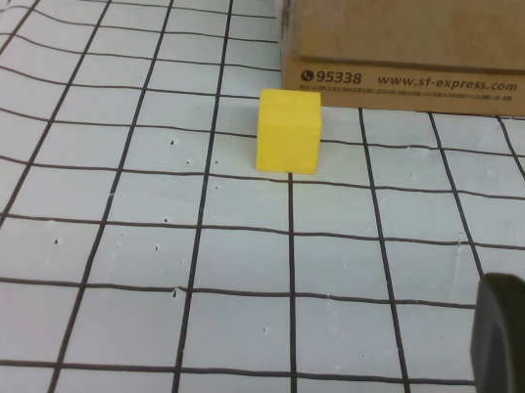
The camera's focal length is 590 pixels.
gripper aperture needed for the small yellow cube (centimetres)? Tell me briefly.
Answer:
It measures about 3.6cm.
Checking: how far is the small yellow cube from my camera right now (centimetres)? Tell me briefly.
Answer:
About 32.8cm from the camera.
